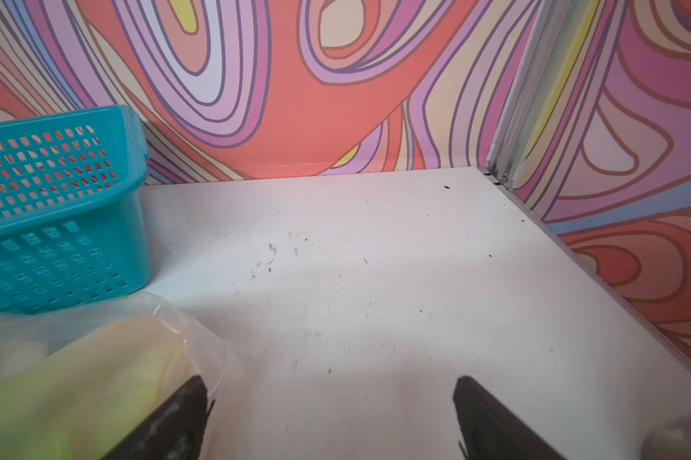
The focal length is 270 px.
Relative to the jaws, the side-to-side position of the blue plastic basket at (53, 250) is 20 cm to the left.
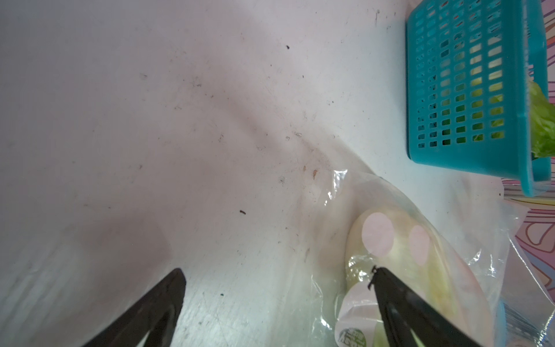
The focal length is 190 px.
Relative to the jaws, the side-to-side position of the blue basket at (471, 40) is 20 cm to the right.
